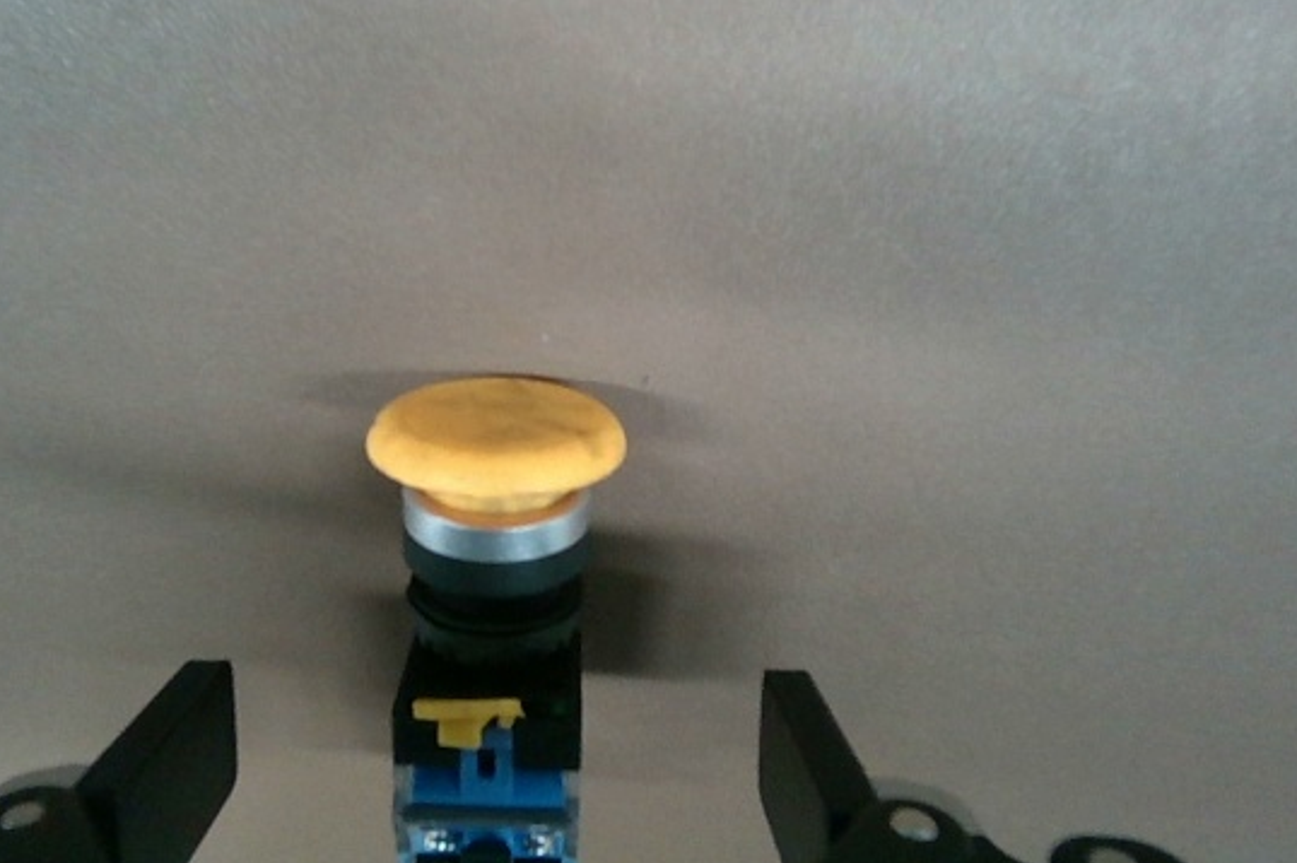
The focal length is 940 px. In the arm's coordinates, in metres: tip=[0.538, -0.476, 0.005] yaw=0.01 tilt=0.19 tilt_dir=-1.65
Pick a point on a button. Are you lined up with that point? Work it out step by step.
Button: pixel (493, 615)
Spot straight below the gripper: (498, 725)
Error right in the image ≈ 0.001 m
Error up in the image ≈ 0.031 m
Image right, in the arm's axes = (cos(yaw), sin(yaw)) = (cos(0.01), sin(0.01)) = (1.000, 0.010)
Image up, in the arm's axes = (-sin(yaw), cos(yaw)) = (-0.010, 1.000)
Move = error right · image right + error up · image up = 0.001 · (1.000, 0.010) + 0.031 · (-0.010, 1.000) = (0.001, 0.031) m
New position = tip + move = (0.538, -0.476) + (0.001, 0.031) = (0.539, -0.445) m
Length of the move = √(0.001² + 0.031²) = 0.031 m
Lined up (within 0.02 m)? 0.031 ≥ 0.02, so no
